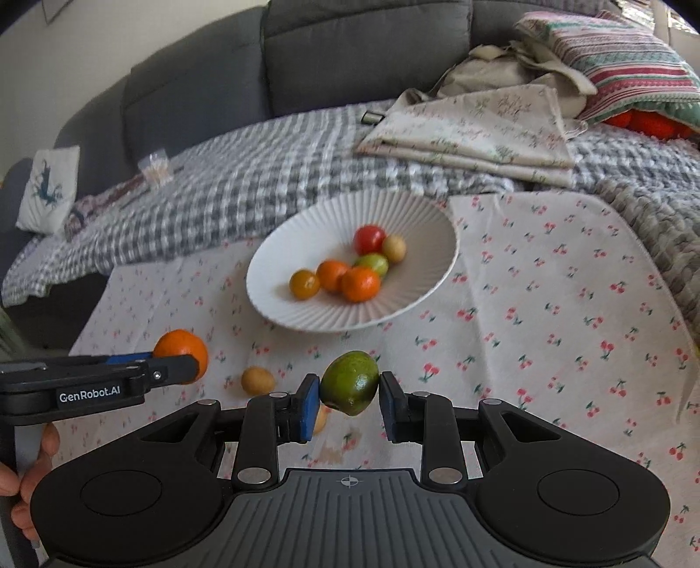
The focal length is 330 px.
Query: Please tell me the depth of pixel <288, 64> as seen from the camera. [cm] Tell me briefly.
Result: In camera coordinates, pixel <288, 64> has a depth of 72.0 centimeters.
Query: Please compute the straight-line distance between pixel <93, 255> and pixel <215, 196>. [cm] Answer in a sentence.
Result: The actual distance between pixel <93, 255> and pixel <215, 196> is close to 34.6 centimeters.
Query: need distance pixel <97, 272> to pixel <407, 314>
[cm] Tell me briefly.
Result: The straight-line distance between pixel <97, 272> and pixel <407, 314> is 63.1 centimeters.
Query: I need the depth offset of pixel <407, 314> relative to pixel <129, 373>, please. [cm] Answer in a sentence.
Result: Behind pixel <129, 373>, at a greater camera distance, sits pixel <407, 314>, by 16.2 centimeters.
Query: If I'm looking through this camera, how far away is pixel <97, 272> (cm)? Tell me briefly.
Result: The scene depth at pixel <97, 272> is 52.9 centimeters.
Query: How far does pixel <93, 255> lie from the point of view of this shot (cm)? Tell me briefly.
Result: From the lens, pixel <93, 255> is about 53.0 centimeters away.
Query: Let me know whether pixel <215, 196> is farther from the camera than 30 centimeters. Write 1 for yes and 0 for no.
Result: 1
